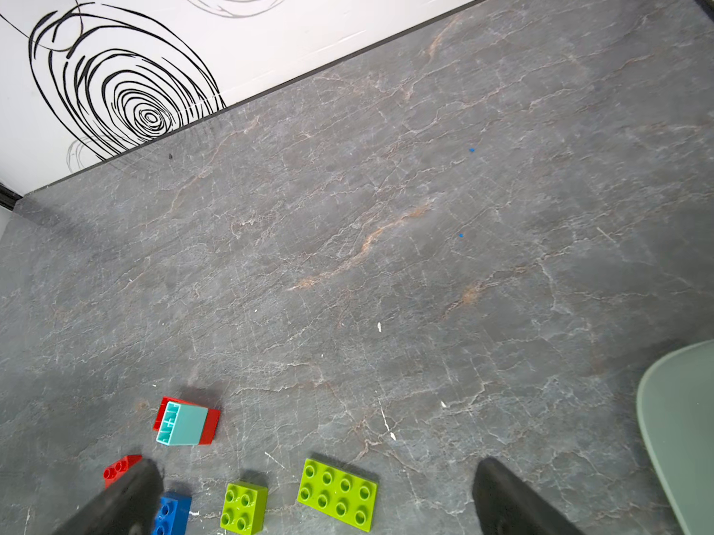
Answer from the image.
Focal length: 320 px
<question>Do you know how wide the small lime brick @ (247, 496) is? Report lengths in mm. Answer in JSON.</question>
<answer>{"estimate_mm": 36}</answer>
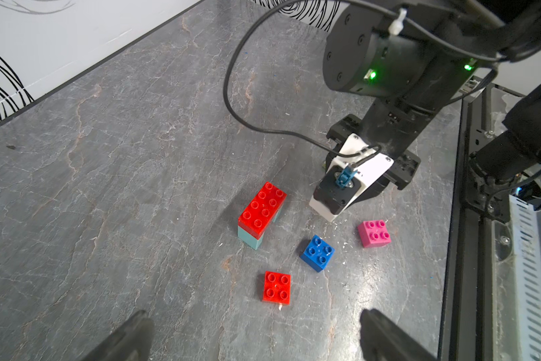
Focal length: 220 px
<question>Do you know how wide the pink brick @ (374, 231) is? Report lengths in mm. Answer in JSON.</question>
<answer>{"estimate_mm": 38}</answer>
